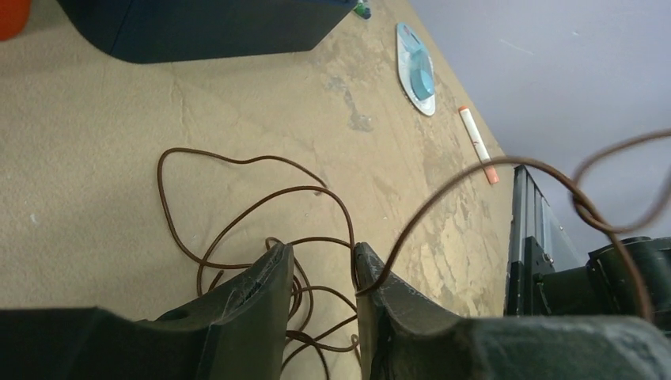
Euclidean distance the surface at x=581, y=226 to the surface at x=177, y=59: 28.8 inches
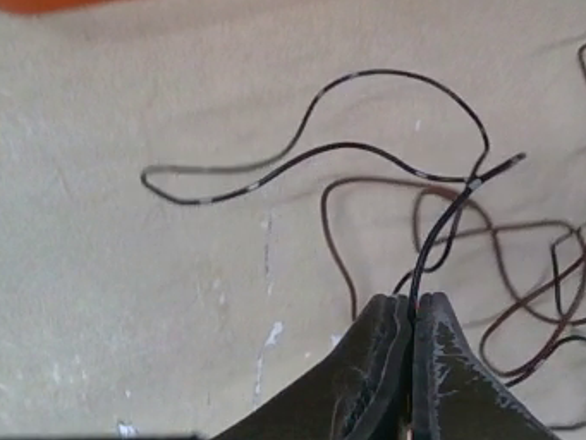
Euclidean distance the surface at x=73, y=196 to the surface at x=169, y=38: 2.4 inches
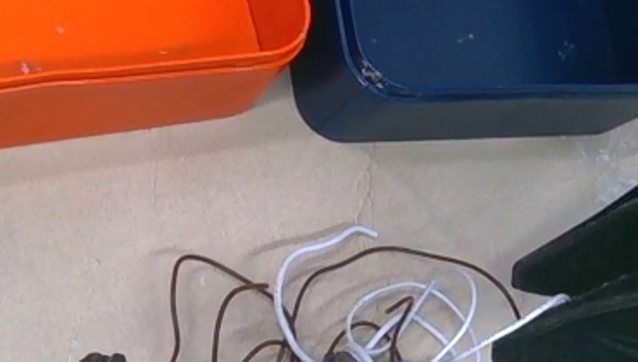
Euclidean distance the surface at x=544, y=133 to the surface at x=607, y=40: 2.8 inches
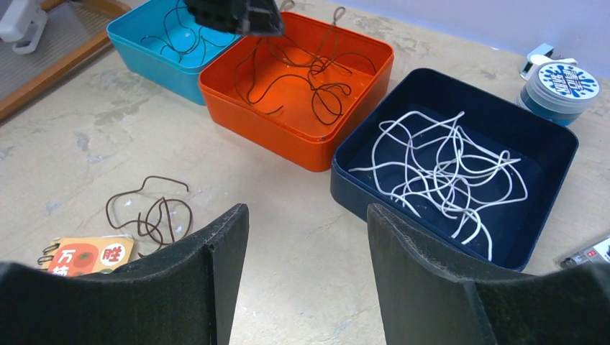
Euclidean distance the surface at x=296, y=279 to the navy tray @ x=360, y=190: 4.0 inches
